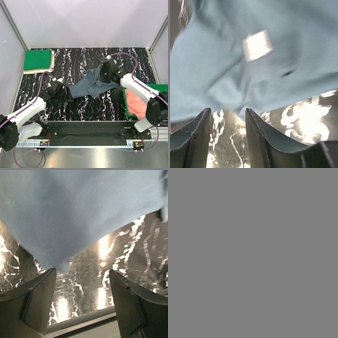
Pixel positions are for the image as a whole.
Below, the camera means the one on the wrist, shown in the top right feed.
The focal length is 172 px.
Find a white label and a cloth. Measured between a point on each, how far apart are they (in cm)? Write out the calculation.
White label: at (257, 44), depth ≈ 25.5 cm
Cloth: at (232, 67), depth ≈ 27.9 cm
Difference in the image plane ≈ 4.8 cm
Depth difference = 27.9 - 25.5 = 2.4 cm
Distance = √(difference in the image plane² + depth difference²) = √(4.8² + 2.4²) = 5.4 cm
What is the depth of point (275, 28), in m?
0.240
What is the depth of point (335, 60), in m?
0.219
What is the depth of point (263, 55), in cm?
25.4
